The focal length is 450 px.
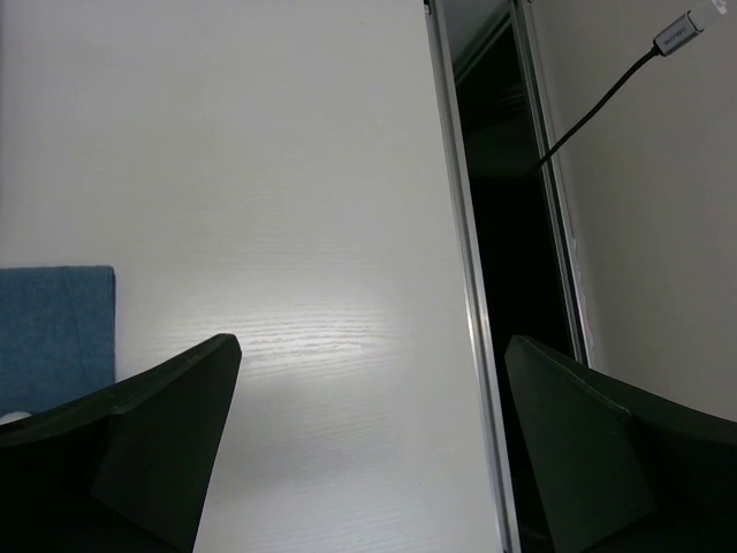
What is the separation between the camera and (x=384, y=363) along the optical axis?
407mm

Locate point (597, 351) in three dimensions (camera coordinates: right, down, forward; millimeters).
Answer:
(267, 85, 546)

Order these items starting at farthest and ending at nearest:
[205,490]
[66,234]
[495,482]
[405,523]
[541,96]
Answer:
[541,96] > [495,482] > [405,523] > [66,234] > [205,490]

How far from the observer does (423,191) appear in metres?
0.45

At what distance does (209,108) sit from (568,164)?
43.5 cm

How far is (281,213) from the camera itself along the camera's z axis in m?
0.40

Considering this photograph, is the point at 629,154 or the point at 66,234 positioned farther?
the point at 629,154

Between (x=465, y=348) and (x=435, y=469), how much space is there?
0.11 meters

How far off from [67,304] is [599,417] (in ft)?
1.18

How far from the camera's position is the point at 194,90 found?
15.38 inches

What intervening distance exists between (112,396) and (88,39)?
399 mm

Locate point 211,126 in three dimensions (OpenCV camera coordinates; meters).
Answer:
(-0.143, -0.135, 0.390)

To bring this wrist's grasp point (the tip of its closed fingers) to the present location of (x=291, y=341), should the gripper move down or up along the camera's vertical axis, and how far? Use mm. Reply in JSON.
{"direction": "down", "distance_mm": 29}

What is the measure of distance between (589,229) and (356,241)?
0.32 metres

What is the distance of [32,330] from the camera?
32.0cm

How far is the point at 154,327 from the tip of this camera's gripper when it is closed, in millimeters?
263

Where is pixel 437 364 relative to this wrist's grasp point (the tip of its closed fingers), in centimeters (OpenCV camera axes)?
(5.9, 5.6, 27.6)

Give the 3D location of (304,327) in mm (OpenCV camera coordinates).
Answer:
(-62, 39, 388)

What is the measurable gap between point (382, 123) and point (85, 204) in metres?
0.27

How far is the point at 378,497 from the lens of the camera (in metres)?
0.39

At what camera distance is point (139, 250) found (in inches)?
13.97

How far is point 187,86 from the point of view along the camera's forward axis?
38.9 cm

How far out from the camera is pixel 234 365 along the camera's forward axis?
0.15m

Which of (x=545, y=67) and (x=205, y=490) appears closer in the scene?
(x=205, y=490)

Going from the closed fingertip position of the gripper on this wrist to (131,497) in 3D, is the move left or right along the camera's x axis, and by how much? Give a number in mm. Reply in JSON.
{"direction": "left", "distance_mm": 45}

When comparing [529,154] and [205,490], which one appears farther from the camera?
[529,154]

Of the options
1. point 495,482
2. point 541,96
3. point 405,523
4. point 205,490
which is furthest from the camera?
point 541,96
